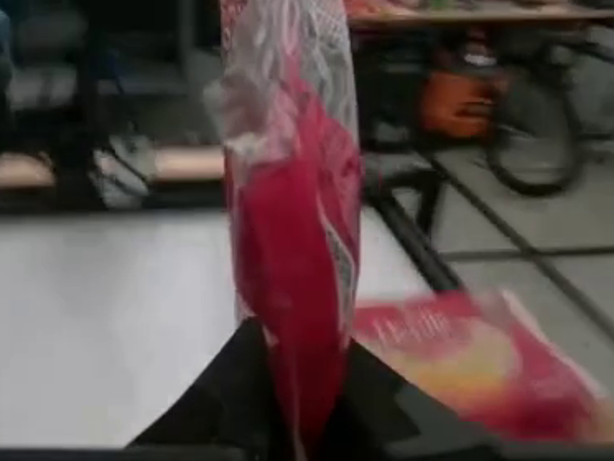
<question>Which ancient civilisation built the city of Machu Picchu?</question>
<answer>The Inca civilisation</answer>
<question>Would you say the packet @ column 300, row 335 or point column 455, row 132 is farther from the camera?</question>
<answer>point column 455, row 132</answer>
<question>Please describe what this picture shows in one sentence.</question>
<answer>A dark gripper holds a red and clear plastic package above a white table, with another red package lying nearby and a bicycle in the blurred background.</answer>
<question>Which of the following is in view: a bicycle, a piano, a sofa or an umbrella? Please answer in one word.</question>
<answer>Bicycle</answer>
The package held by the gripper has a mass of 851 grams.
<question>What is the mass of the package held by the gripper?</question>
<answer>851 grams</answer>
